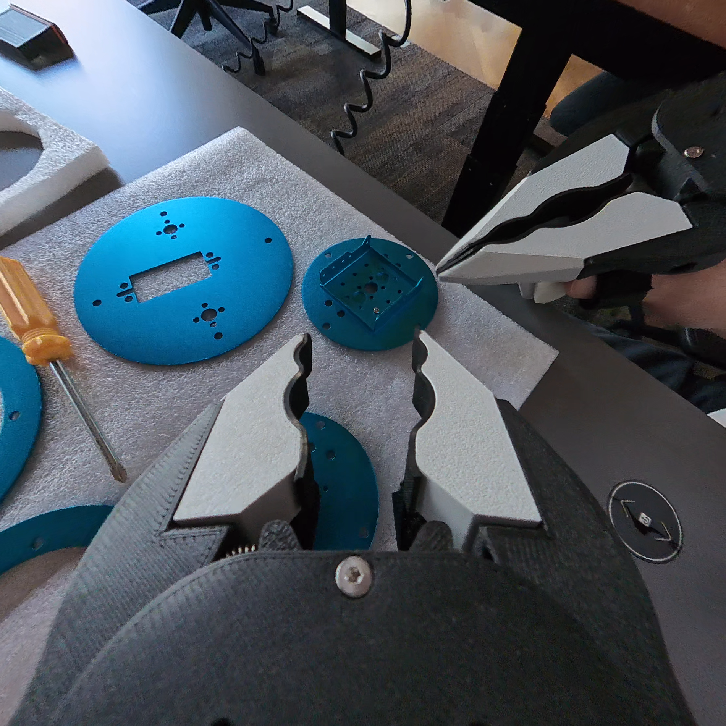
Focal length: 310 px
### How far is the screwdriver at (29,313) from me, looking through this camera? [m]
about 0.150 m

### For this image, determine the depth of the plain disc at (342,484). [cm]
about 14.1 cm

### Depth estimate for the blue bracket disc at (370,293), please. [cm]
about 18.0 cm

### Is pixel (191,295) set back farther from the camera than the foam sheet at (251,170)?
no

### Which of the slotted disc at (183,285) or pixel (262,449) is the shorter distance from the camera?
pixel (262,449)

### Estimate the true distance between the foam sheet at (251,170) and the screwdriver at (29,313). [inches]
about 6.2 in

